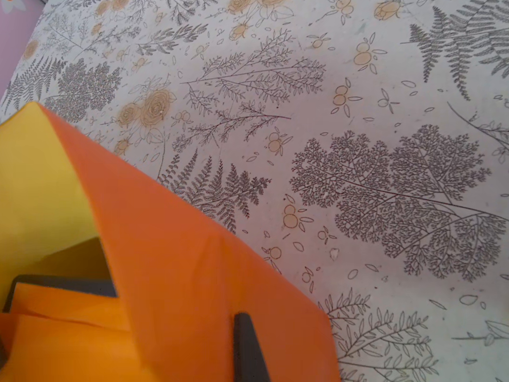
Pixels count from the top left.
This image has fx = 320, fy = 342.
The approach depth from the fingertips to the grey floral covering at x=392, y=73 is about 0.179 m.
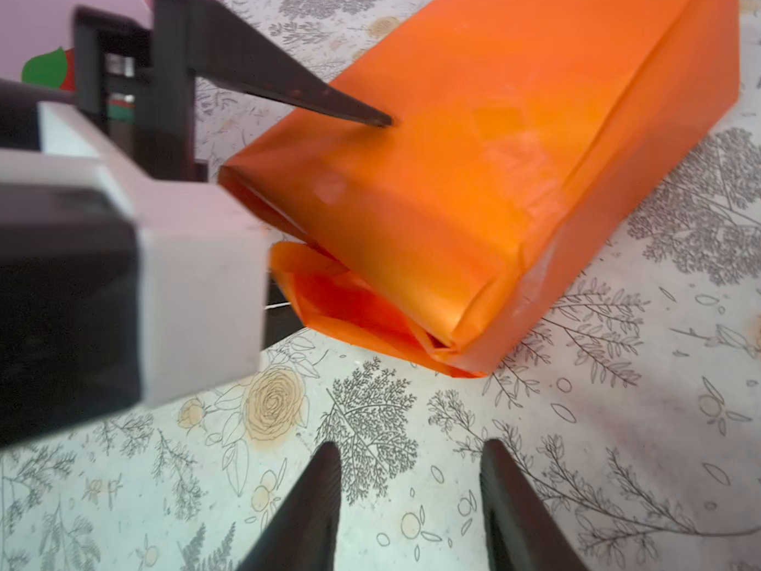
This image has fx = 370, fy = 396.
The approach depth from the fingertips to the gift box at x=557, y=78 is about 0.103 m.
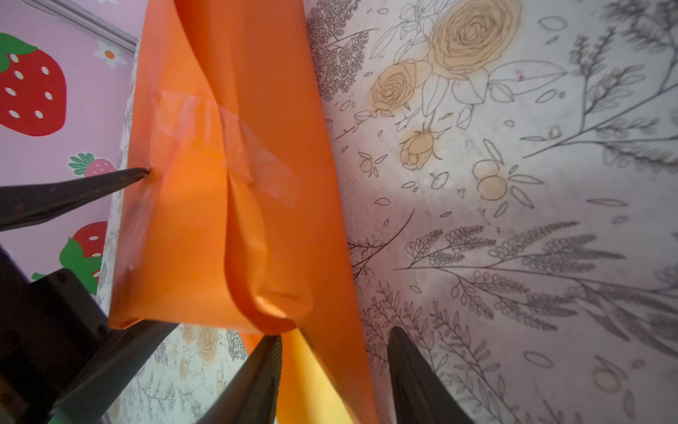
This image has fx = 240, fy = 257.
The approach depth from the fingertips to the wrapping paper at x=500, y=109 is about 0.050 m.
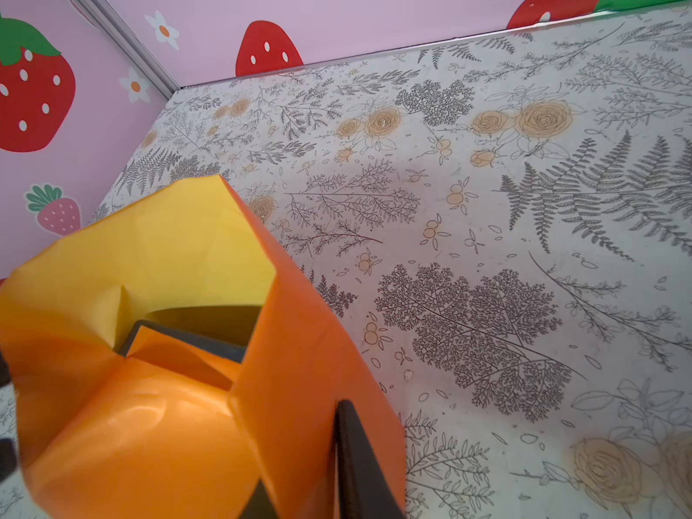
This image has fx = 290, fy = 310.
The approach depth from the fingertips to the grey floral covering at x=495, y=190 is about 0.180 m.
